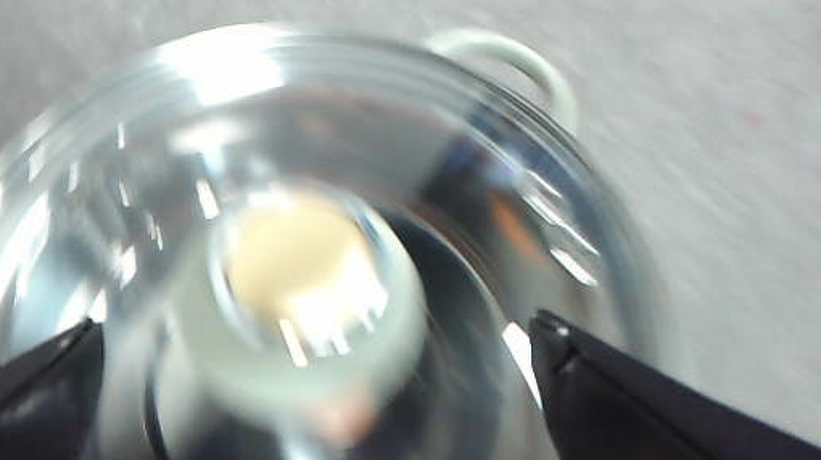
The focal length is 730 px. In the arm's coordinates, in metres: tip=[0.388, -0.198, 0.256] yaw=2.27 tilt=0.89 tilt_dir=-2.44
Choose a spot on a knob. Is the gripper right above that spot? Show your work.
Knob: pixel (308, 290)
Going straight down, the gripper lands at: (319, 430)
Error right in the image ≈ -0.002 m
Error up in the image ≈ 0.027 m
Image right, in the arm's axes = (cos(yaw), sin(yaw)) = (cos(2.27), sin(2.27)) = (-0.644, 0.765)
Image up, in the arm's axes = (-sin(yaw), cos(yaw)) = (-0.765, -0.644)
Move = error right × image right + error up × image up = -0.002 × (-0.644, 0.765) + 0.027 × (-0.765, -0.644) = (-0.019, -0.019) m
Target = tip + move = (0.388, -0.198) + (-0.019, -0.019) = (0.369, -0.217) m
Length of the move = √((-0.019)² + (-0.019)²) = 0.027 m
Lined up (within 0.02 m)? 0.027 ≥ 0.02, so no
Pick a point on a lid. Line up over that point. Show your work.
Lid: pixel (274, 301)
Going straight down, the gripper lands at: (319, 430)
Error right in the image ≈ -0.011 m
Error up in the image ≈ 0.025 m
Image right, in the arm's axes = (cos(yaw), sin(yaw)) = (cos(2.27), sin(2.27)) = (-0.644, 0.765)
Image up, in the arm's axes = (-sin(yaw), cos(yaw)) = (-0.765, -0.644)
Move = error right × image right + error up × image up = -0.011 × (-0.644, 0.765) + 0.025 × (-0.765, -0.644) = (-0.012, -0.025) m
Target = tip + move = (0.388, -0.198) + (-0.012, -0.025) = (0.376, -0.223) m
Length of the move = √((-0.012)² + (-0.025)²) = 0.028 m
Lined up before the move (within 0.02 m)? 0.028 ≥ 0.02, so no
